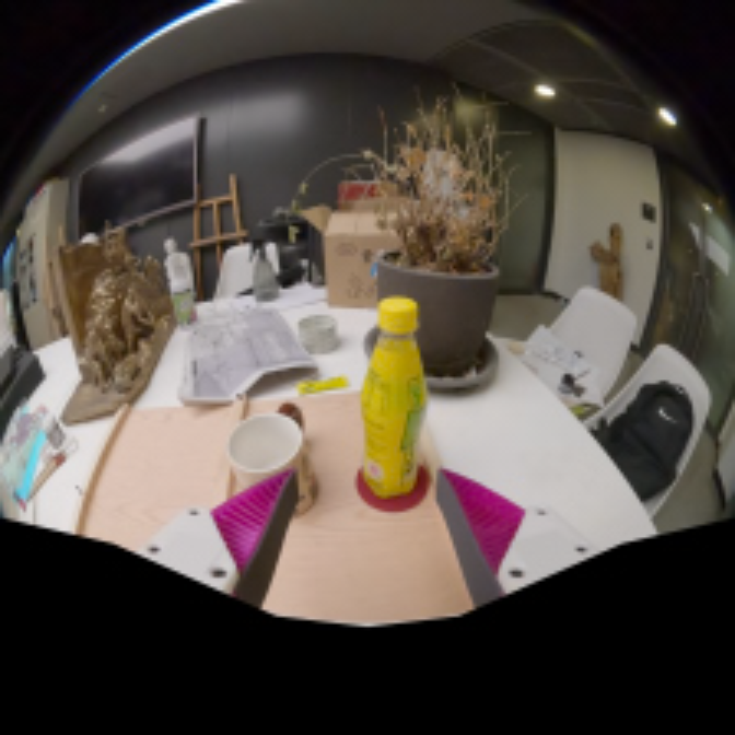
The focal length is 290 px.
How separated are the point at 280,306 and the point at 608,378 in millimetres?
1288

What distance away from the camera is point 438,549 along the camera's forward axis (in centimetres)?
25.6

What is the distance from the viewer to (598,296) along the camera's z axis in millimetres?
946

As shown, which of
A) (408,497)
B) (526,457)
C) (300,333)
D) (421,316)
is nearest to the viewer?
(408,497)

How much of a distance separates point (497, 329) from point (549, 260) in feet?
6.527

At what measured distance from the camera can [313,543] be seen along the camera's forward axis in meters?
0.266

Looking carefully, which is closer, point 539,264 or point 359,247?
point 359,247

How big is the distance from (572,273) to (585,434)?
12.270 ft

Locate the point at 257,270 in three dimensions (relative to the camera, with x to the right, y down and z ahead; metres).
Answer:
(-0.346, -0.300, 0.819)

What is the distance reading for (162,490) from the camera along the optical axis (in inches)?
11.47

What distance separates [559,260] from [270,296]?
3878 mm

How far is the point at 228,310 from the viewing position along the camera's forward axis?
31.45 inches

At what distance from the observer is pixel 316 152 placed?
1855mm

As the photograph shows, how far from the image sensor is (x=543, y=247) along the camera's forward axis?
3.078 meters

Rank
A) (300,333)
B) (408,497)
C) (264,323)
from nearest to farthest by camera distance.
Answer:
1. (408,497)
2. (300,333)
3. (264,323)

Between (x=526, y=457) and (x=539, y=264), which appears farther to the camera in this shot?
(x=539, y=264)

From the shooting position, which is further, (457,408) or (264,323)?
(264,323)

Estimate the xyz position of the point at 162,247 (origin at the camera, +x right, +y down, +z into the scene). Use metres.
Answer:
(-1.796, -1.038, 1.848)

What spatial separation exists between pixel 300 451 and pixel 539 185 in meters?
4.007

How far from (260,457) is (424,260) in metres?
0.415

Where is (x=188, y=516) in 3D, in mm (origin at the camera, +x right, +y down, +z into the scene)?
(-73, 61, 87)

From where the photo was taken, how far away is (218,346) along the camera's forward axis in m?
0.619

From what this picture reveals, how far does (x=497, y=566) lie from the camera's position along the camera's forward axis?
0.068 m
